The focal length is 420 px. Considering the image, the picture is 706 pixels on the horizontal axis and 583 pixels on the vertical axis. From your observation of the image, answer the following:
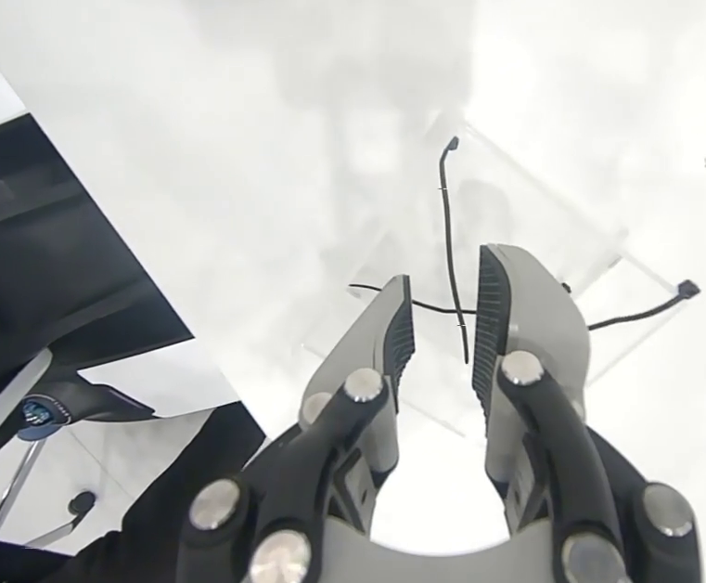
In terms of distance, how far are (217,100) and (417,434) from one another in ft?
0.583

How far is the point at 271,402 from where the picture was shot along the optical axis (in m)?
0.231

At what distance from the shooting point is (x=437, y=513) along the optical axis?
0.816ft

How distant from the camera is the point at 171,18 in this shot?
0.153 meters

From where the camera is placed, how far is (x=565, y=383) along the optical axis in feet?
0.271

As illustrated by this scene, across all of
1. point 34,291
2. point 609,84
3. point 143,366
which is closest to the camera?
point 609,84

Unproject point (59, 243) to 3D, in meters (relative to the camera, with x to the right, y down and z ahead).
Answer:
(-0.337, -0.060, 0.585)

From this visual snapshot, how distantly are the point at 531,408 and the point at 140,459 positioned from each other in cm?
149.7

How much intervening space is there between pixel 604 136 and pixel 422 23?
0.075 meters

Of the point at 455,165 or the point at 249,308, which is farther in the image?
the point at 249,308

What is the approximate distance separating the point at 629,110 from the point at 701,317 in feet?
0.321

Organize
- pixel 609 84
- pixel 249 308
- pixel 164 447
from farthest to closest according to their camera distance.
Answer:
pixel 164 447, pixel 249 308, pixel 609 84

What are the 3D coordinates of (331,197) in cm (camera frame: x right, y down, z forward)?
(-0.6, -3.8, 17.0)

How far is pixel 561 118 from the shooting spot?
0.133 metres

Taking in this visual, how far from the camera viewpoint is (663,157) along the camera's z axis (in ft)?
0.424

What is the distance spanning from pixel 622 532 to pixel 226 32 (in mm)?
178

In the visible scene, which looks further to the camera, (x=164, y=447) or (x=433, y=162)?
(x=164, y=447)

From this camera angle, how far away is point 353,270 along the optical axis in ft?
0.600

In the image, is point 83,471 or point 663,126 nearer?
point 663,126

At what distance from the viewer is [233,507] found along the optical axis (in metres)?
0.075

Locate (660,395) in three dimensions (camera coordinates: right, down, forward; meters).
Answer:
(0.149, 0.051, 0.176)

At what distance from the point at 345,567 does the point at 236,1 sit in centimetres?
16.3

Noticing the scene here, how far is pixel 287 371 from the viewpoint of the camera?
8.63 inches
